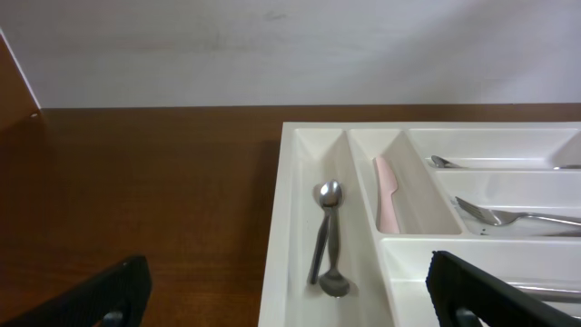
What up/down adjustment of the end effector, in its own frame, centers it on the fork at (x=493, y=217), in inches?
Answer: The up/down move of the end effector in its own frame that lines it up with the fork at (x=493, y=217) is 5.0in down.
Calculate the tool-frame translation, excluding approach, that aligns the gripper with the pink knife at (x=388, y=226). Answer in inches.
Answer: Aligning the claw with the pink knife at (x=388, y=226) in the tool frame takes 4.1in right and 5.1in down.
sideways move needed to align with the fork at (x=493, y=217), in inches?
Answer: I need to move sideways to line up with the fork at (x=493, y=217), and the move is 9.0in right.
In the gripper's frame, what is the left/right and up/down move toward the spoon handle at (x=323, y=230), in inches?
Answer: The alignment correction needed for the spoon handle at (x=323, y=230) in the gripper's own frame is 1.4in right and 5.4in down.
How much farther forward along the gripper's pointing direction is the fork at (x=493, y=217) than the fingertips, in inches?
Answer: Ignoring sideways offset, the fork at (x=493, y=217) is ahead of the fingertips along the gripper's axis by 7.8in.
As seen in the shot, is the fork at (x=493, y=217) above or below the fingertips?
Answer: In the shot, the fork at (x=493, y=217) is above the fingertips.
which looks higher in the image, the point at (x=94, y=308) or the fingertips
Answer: In the image, the fingertips appear higher than the point at (x=94, y=308).
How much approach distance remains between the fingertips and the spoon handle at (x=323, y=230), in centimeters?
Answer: The fingertips would come level with the spoon handle at (x=323, y=230) after a forward move of 18.9cm.
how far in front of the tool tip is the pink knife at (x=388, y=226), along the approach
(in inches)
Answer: Ignoring sideways offset, the pink knife at (x=388, y=226) is ahead of the fingertips along the gripper's axis by 7.3in.
